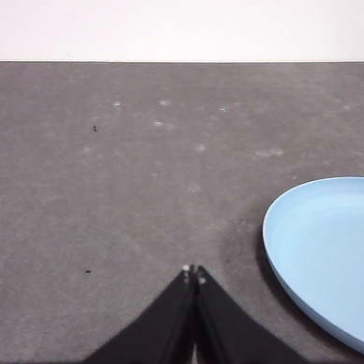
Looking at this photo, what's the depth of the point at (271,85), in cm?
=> 68.4 centimetres.
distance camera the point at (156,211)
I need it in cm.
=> 37.0 centimetres.
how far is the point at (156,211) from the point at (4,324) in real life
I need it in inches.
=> 5.9 inches.
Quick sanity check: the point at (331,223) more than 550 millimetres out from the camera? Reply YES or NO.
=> NO.
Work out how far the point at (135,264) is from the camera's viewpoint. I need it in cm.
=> 31.0 centimetres.
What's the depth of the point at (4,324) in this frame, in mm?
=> 260 millimetres.
